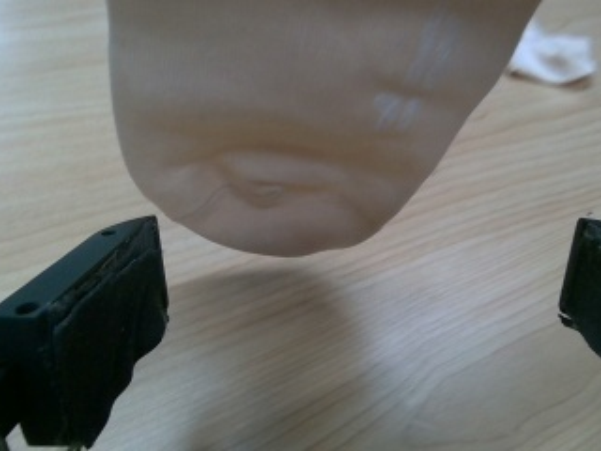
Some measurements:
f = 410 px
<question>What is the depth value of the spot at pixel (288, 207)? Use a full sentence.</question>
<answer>The spot at pixel (288, 207) appears at a camera distance of 98 mm.</answer>
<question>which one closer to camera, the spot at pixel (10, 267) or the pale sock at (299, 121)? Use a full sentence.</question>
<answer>Between the pale sock at (299, 121) and the spot at pixel (10, 267), the nearer to the camera turns out to be the pale sock at (299, 121).</answer>
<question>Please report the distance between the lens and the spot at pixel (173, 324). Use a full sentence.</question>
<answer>In camera coordinates, the spot at pixel (173, 324) has a depth of 139 mm.</answer>
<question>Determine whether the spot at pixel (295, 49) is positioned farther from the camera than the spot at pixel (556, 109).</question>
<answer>No.</answer>
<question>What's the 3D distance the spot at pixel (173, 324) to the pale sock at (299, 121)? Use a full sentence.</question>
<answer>The distance from the spot at pixel (173, 324) to the pale sock at (299, 121) is 91 mm.</answer>
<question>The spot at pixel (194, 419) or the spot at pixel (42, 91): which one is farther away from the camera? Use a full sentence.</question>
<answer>Between the spot at pixel (194, 419) and the spot at pixel (42, 91), the more distant from the lens is the spot at pixel (42, 91).</answer>
